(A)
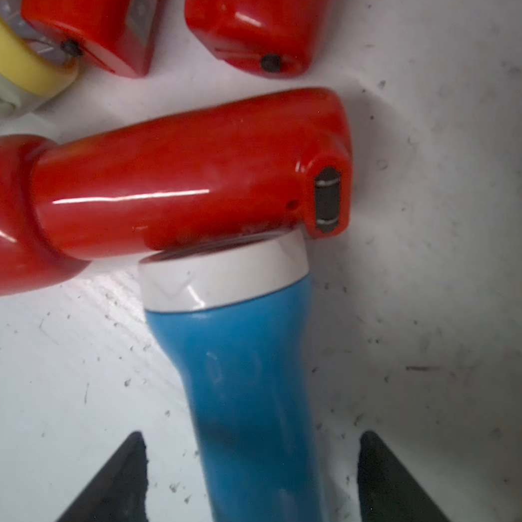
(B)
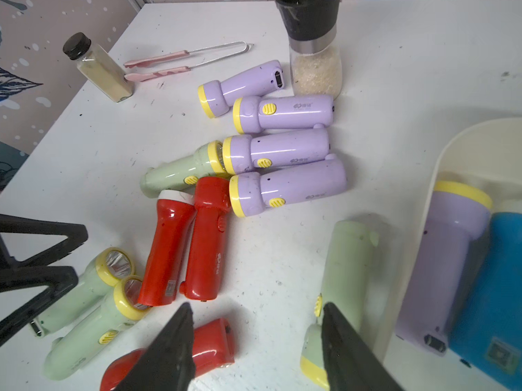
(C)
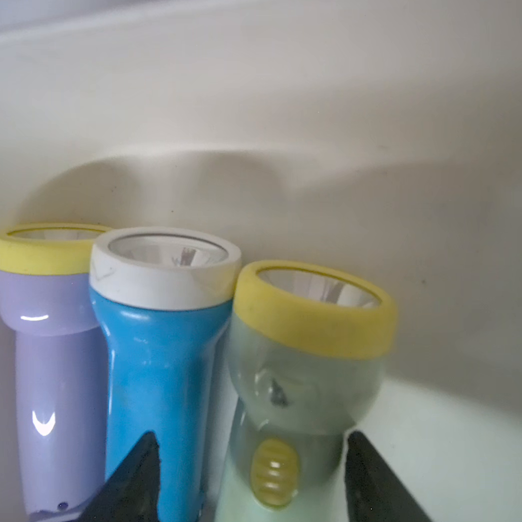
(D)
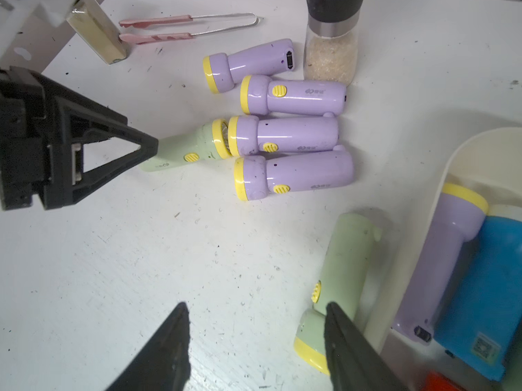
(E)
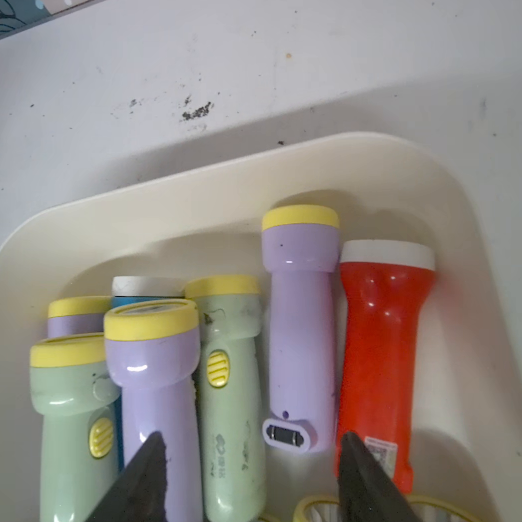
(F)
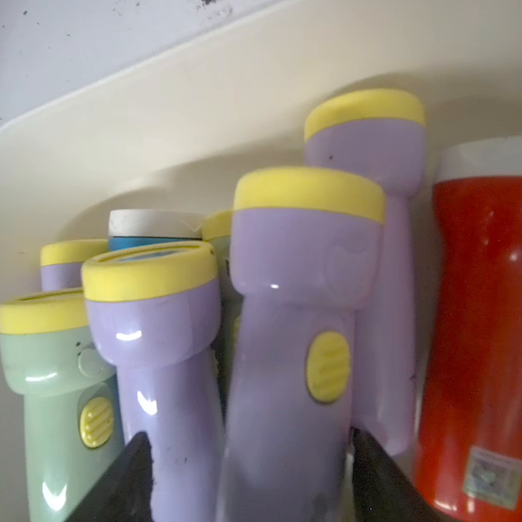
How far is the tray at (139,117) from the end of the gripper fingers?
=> 4.9in
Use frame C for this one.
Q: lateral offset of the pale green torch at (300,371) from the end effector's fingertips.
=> right 0.4in
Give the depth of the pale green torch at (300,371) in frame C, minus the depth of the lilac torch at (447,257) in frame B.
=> -3.7in
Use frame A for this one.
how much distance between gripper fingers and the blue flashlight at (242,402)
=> 0.8in
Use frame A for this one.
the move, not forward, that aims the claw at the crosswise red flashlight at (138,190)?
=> left 1.2in, then up 2.5in
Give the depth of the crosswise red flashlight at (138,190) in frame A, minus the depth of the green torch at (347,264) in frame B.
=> -4.1in
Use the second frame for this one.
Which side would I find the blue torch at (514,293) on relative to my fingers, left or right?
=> right
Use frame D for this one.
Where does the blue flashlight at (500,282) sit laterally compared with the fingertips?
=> right 7.1in
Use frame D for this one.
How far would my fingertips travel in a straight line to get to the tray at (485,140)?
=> 8.3in
